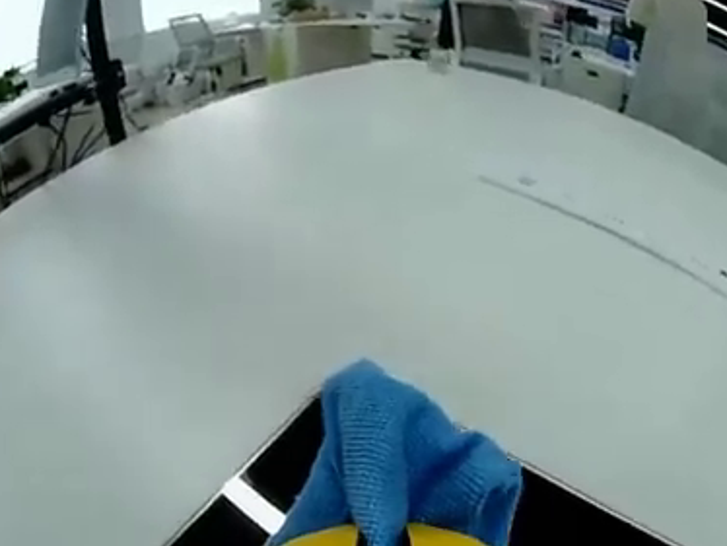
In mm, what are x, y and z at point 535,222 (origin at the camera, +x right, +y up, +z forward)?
(126, 41, 285)

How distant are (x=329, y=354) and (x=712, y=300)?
0.281m

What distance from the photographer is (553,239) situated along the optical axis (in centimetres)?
26.6

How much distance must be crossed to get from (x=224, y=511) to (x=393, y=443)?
0.066 meters

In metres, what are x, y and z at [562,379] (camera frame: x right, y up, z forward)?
(0.094, -0.047, 0.171)

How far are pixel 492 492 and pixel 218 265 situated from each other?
0.649 ft

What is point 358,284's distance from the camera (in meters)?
0.223

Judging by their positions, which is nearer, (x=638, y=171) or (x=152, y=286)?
(x=152, y=286)

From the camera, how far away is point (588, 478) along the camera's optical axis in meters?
0.131

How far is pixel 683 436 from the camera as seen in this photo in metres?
0.142

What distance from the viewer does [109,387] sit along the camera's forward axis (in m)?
0.166

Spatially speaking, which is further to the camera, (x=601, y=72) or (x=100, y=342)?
(x=601, y=72)

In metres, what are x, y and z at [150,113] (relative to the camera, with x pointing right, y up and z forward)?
(-2.143, 1.737, 3.611)

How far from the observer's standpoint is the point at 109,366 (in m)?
0.176

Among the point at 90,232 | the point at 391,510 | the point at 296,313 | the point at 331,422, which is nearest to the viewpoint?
the point at 391,510

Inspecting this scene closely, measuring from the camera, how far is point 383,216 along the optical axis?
28.1cm

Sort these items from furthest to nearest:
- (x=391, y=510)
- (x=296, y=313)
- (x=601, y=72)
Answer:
(x=601, y=72)
(x=296, y=313)
(x=391, y=510)

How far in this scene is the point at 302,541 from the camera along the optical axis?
0.083 metres

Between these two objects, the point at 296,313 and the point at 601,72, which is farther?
the point at 601,72

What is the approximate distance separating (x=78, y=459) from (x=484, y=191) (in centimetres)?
32.4

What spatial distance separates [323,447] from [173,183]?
12.08 inches

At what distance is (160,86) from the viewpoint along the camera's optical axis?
3627 mm

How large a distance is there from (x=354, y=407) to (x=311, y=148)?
1.035ft
